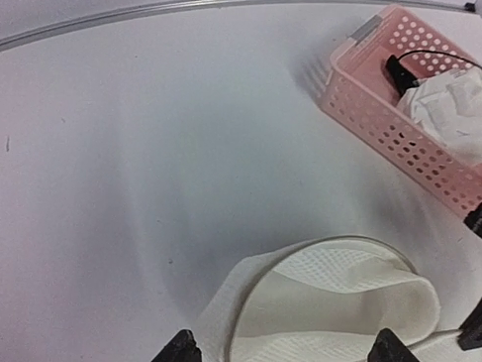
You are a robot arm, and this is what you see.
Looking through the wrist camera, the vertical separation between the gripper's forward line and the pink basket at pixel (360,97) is 8 mm up.
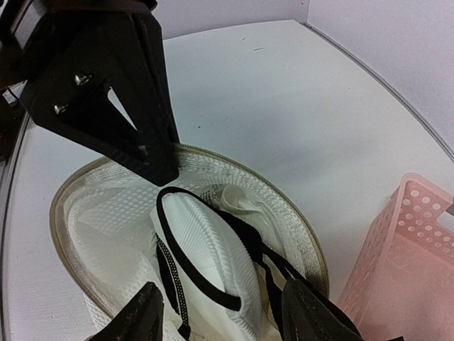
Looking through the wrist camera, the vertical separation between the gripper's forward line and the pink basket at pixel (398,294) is 112 mm down.
